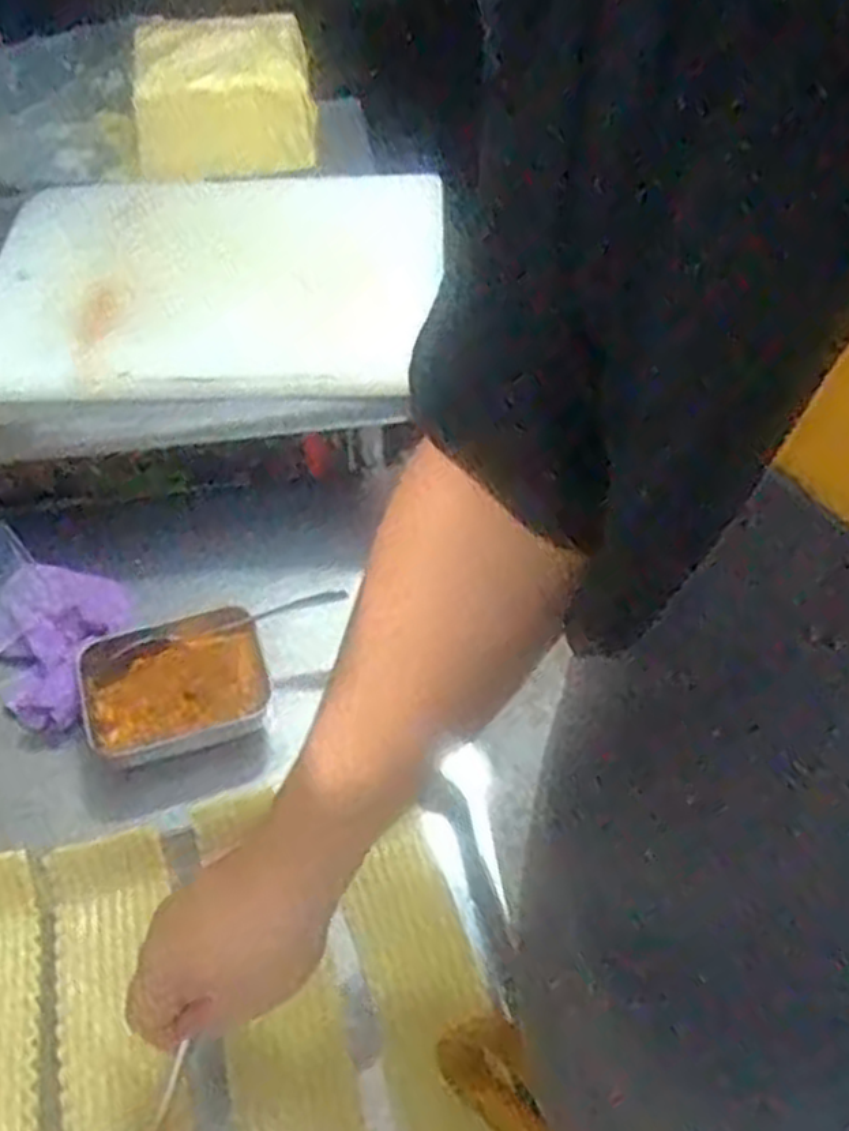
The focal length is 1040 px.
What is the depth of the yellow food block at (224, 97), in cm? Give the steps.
Edge pixels: (132, 102), (315, 102)
Physical span ~ 18.8 cm
Apparent span = 315 - 132 = 183 px
Depth = focal length * physical span / apparent span = 1040 * 18.8 / 183 = 106.8 cm
